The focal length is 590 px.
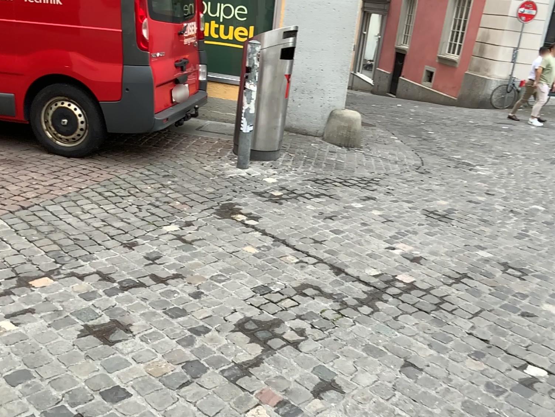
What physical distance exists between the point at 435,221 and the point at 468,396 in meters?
2.34

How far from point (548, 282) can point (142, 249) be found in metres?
2.54

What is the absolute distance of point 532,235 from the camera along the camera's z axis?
15.0ft

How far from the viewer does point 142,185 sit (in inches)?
189

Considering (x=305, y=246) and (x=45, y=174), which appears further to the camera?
(x=45, y=174)

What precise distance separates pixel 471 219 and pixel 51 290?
3304mm

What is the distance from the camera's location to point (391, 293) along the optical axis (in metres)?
3.31

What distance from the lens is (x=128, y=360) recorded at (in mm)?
2443

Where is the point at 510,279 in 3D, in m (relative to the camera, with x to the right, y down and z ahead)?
(1.46, 0.45, 3.66)

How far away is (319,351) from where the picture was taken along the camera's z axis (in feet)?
8.74

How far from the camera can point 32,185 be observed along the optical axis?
444 cm

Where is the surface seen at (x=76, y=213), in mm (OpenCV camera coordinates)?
(-1376, 35, 4018)

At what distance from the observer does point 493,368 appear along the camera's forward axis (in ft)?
8.72

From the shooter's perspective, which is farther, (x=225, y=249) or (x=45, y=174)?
(x=45, y=174)

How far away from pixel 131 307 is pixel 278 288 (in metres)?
0.81

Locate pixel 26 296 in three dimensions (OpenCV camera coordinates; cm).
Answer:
(-123, 43, 287)

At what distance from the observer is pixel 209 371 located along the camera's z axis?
7.98 feet

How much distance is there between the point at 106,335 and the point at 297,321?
91cm

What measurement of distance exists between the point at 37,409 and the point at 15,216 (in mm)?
2059

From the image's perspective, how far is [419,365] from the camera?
2622mm
